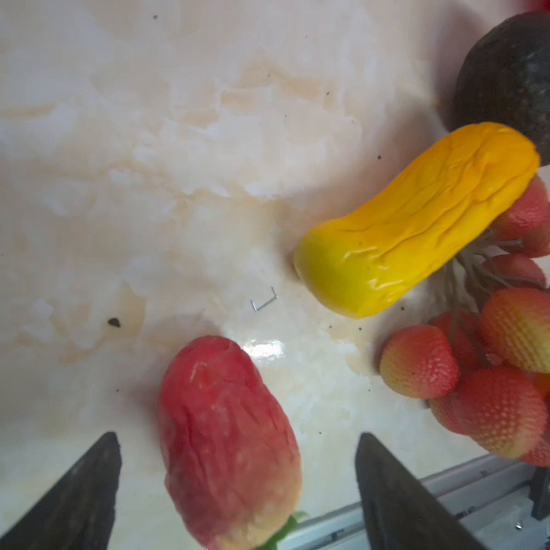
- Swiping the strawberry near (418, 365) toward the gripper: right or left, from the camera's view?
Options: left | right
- left
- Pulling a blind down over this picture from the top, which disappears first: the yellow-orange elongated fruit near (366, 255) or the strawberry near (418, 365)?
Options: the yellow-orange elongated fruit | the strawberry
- the yellow-orange elongated fruit
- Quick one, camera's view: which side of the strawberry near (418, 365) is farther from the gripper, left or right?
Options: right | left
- right
